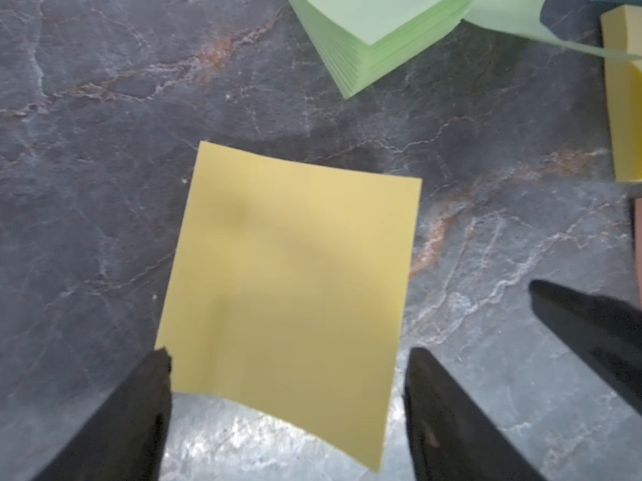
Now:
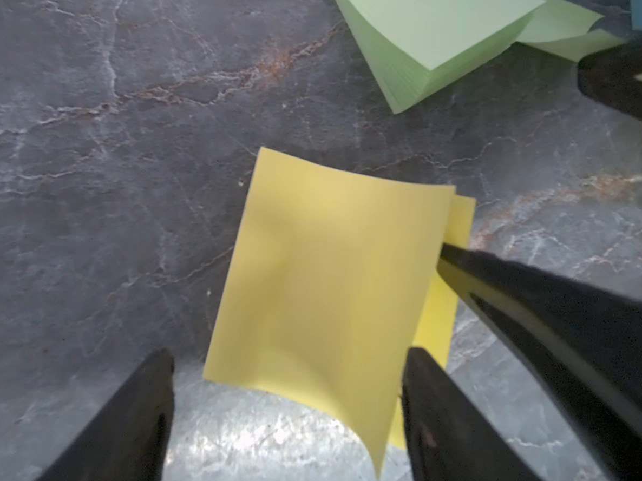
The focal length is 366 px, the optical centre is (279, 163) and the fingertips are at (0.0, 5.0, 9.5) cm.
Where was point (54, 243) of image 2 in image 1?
out of view
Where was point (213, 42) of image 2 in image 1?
[148, 33]
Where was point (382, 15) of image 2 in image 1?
out of view
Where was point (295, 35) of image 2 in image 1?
[237, 21]
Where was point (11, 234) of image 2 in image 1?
out of view
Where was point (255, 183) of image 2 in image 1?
[195, 180]
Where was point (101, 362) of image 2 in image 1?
[41, 377]
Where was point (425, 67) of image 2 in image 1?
[365, 43]
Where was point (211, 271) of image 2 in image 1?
[156, 274]
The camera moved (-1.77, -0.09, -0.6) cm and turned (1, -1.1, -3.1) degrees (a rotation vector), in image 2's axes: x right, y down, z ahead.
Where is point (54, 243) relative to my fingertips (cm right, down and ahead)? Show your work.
Same point in image 1: out of view, so can't triangulate
Depth ≈ 12.7 cm
Right of the camera ≈ -7.8 cm
Down from the camera ≈ 2.6 cm
From the fingertips = (right, down, depth) − fingertips = (-7.8, 2.6, 12.7) − (0.0, 5.0, 9.5) = (-7.8, -2.4, 3.2) cm
Would the fingertips close on that exact spot? no
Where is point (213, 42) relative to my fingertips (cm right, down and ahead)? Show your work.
Same point in image 1: (148, 33)
Lens distortion: small
Without the rotation = (148, 33) rotated by (-1, 1.1, 3.1) degrees = (164, 34)
Shift in x = 164 − 213 = -49 px
Pixels from centre = 164 − 279 = -115 px
Depth = (focal length × move right − pixels from centre × move ahead) / shift = (366 × (-1.77) − (-115) × (-0.6)) / (-49) = (-647.82 − 69) / (-49) = -716.82 / (-49) = 14.6 cm
Right of the camera ≈ -2.6 cm
Down from the camera ≈ -4.5 cm
From the fingertips = (right, down, depth) − fingertips = (-2.6, -4.5, 14.6) − (0.0, 5.0, 9.5) = (-2.6, -9.5, 5.1) cm
Would the fingertips close on that exact spot? no
